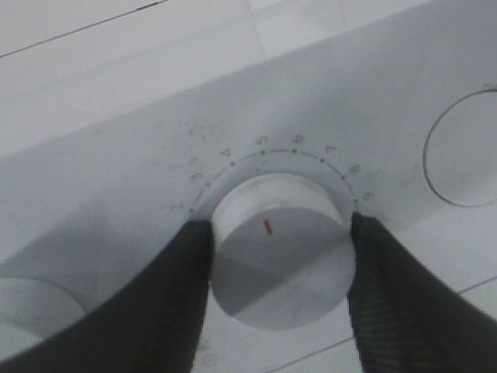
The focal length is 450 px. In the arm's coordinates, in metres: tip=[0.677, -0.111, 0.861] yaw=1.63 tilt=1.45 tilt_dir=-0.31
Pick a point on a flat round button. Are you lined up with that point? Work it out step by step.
Flat round button: pixel (481, 146)
Spot straight below the gripper: (278, 253)
Offset right in the image: about -0.007 m (measured parallel to the ground, though from here the point appears right of the landing spot)
Offset up in the image: about -0.012 m (measured parallel to the ground, though from here the point appears above the landing spot)
Image right, in the arm's axes = (cos(yaw), sin(yaw)) = (cos(1.63), sin(1.63)) = (-0.059, 0.998)
Image up, in the arm's axes = (-sin(yaw), cos(yaw)) = (-0.998, -0.059)
Move = offset right * image right + offset up * image up = -0.007 * (-0.059, 0.998) + (-0.012) * (-0.998, -0.059) = (0.012, -0.006) m
Target = tip + move = (0.677, -0.111) + (0.012, -0.006) = (0.689, -0.117) m
Length of the move = sqrt(0.012^2 + (-0.006)^2) = 0.013 m
Lined up (within 0.02 m)? 0.013 < 0.02, so yes
